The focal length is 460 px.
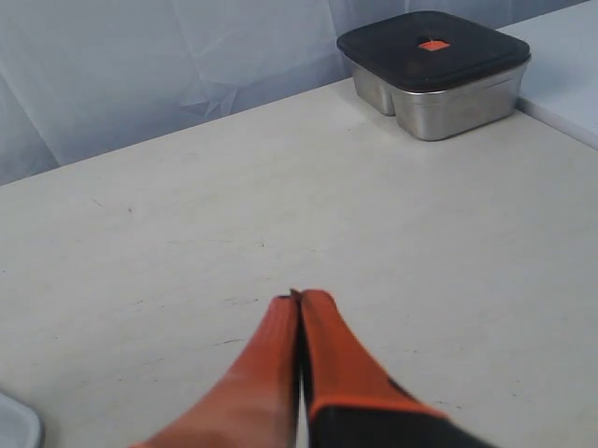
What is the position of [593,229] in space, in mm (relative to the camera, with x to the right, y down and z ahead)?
(227, 19, 356)

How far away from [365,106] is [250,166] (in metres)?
0.178

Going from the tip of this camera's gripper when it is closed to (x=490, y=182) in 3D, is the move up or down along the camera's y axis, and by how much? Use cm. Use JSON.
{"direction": "up", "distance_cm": 5.4}

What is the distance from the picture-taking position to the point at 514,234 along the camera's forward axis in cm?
36.7

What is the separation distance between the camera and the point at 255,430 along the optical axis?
0.063 metres

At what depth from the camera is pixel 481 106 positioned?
487 millimetres

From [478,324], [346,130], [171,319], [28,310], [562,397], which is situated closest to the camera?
[562,397]

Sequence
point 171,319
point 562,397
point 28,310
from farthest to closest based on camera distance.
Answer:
1. point 28,310
2. point 171,319
3. point 562,397

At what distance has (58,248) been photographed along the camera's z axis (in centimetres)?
47.9

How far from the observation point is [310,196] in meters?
0.464

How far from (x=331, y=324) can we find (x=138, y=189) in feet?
1.600

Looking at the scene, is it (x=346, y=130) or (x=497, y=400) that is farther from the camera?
(x=346, y=130)

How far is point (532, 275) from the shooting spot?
0.332 metres

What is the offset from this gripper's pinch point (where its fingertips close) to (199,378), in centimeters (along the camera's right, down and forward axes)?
(-6.9, 8.6, 19.8)

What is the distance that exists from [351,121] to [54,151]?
1.465 ft

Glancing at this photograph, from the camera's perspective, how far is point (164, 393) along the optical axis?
1.033 feet

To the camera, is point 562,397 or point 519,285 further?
point 519,285

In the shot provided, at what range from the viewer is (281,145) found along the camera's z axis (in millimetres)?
565

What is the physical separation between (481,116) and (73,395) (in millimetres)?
455

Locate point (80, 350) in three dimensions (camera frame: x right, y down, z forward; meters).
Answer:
(-0.168, 0.113, 0.361)

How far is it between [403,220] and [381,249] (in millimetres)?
40

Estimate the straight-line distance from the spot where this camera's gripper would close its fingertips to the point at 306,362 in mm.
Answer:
14

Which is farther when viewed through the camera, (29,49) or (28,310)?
(29,49)

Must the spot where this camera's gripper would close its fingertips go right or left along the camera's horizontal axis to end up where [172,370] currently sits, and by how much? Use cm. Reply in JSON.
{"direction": "left", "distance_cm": 9.0}

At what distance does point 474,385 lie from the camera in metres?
0.277

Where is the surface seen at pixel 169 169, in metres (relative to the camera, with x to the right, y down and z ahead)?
(-0.159, -0.044, 0.571)

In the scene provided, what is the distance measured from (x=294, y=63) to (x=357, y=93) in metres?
0.134
